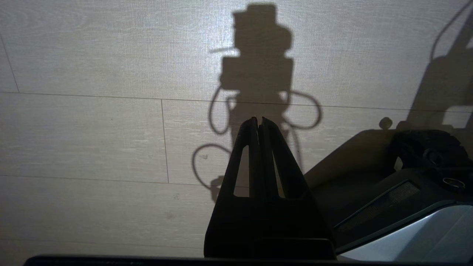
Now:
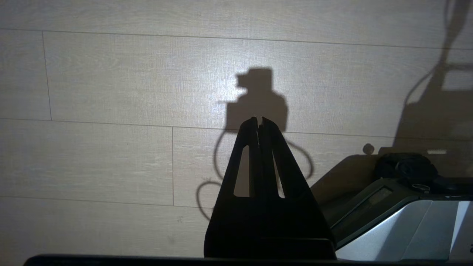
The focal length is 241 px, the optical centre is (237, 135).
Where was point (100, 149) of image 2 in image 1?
[81, 125]
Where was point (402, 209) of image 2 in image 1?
[432, 214]
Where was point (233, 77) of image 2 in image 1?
[231, 38]
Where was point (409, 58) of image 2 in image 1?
[454, 11]
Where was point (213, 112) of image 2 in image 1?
[208, 82]
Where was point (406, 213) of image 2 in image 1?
[436, 219]
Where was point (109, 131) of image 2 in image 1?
[89, 104]
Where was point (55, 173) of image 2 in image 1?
[36, 151]
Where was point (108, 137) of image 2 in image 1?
[89, 111]
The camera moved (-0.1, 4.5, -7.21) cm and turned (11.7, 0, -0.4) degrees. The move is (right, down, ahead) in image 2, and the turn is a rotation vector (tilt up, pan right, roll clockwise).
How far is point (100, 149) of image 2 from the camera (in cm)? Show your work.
Same point in image 1: (81, 125)
Lens distortion: small
With the camera's turn undone = (81, 125) rotated by (-11.7, 0, 0.4) degrees = (79, 173)
Disparity in y = 173 − 149 = 24 px
Pixels from centre = 173 − 135 = 38 px
Depth = (focal length × move down − pixels from centre × move ahead) ÷ disparity = (241 × 4.5 − 38 × (-7.21)) ÷ 24 = (1084.5 − (-273.98)) ÷ 24 = 1358.48 ÷ 24 = 56.6 cm
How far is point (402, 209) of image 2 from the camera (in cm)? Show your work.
Same point in image 1: (432, 214)
Lens distortion: small
With the camera's turn undone = (432, 214) rotated by (-11.7, 0, 0.4) degrees = (450, 275)
Disparity in y = 275 − 209 = 66 px
Pixels from centre = 275 − 135 = 140 px
Depth = (focal length × move down − pixels from centre × move ahead) ÷ disparity = (241 × 4.5 − 140 × (-7.21)) ÷ 66 = (1084.5 − (-1009.4)) ÷ 66 = 2093.9 ÷ 66 = 31.7 cm
